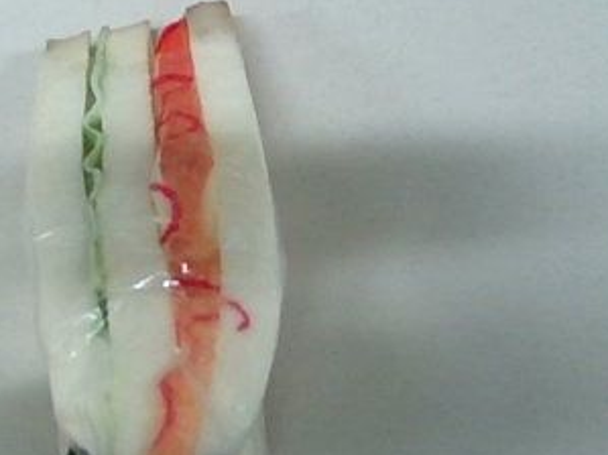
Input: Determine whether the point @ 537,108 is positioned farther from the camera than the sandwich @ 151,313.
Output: yes
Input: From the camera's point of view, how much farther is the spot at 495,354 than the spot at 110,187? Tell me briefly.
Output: Around 3.3 inches, I think.
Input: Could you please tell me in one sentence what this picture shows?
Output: The picture shows a sandwich in clear plastic wrapping, with white bread and green and orange-red fillings, against a plain grey surface.
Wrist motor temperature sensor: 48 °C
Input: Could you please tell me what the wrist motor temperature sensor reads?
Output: It reads 48 °C.
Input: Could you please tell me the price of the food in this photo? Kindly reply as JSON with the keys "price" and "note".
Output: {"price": null, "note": "Sorry, the price can't be told from this photo."}
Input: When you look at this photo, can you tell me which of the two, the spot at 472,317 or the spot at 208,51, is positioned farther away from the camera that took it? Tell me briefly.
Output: the spot at 472,317
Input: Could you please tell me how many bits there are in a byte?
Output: Eight bits.
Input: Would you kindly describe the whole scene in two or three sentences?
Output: A wrapped sandwich with layers of white bread is on the left side of the view, with a thin green filling and a thicker orange-red filling between the slices. Shiny reflections show on its clear wrapping. The rest of the view is a plain light grey surface with a soft shadow to the right of the sandwich.
